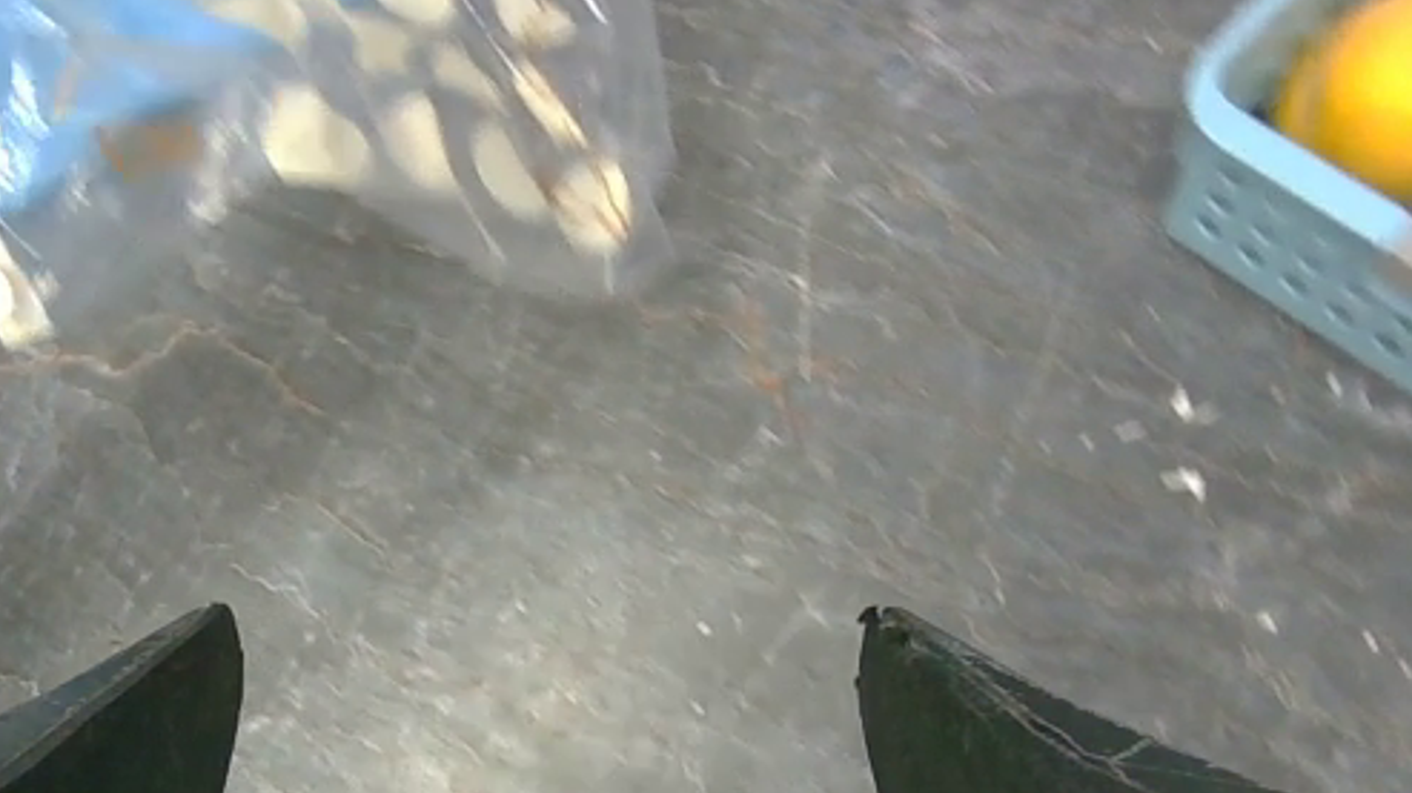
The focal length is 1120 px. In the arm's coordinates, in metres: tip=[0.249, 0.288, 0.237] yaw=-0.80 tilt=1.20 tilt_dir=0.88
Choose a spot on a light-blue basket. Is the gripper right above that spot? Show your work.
Light-blue basket: at (1338, 256)
Going straight down, the gripper lands at: (740, 745)
Offset right in the image ~ 0.172 m
Offset up in the image ~ 0.118 m
Image right, in the arm's axes = (cos(yaw), sin(yaw)) = (cos(-0.80), sin(-0.80)) = (0.697, -0.717)
Image up, in the arm's axes = (-sin(yaw), cos(yaw)) = (0.717, 0.697)
Move = offset right * image right + offset up * image up = 0.172 * (0.697, -0.717) + 0.118 * (0.717, 0.697) = (0.204, -0.041) m
New position = tip + move = (0.249, 0.288) + (0.204, -0.041) = (0.453, 0.247) m
Length of the move = sqrt(0.204**2 + (-0.041)**2) = 0.208 m
Lined up (within 0.02 m)? 0.208 >= 0.02, so no
